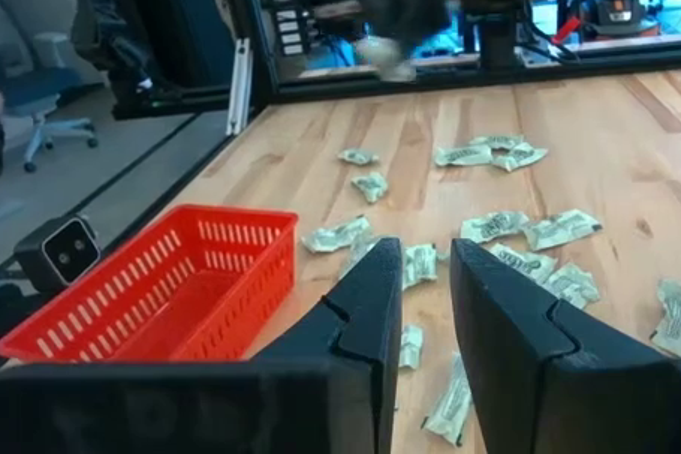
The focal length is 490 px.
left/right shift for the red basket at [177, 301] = 6.6 inches left
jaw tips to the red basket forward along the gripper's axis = 8.2 inches
